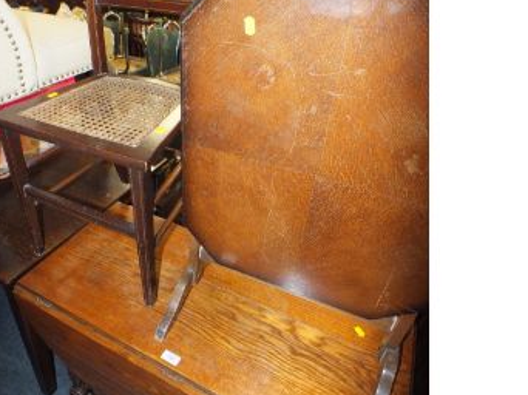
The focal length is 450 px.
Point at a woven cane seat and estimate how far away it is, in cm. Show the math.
Location: (110, 108)
Edge pixels: (22, 114), (179, 102)
Apparent size = sqrt((179 - 22)^2 + (114 - 102)^2) = 157 px
True size: about 36.0 cm
Distance from the camera = focal length * true size / apparent size = 450 * 36.0 / 157 = 103.2 cm
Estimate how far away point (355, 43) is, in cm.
60.9
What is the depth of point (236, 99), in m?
0.72
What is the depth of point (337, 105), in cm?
65.3
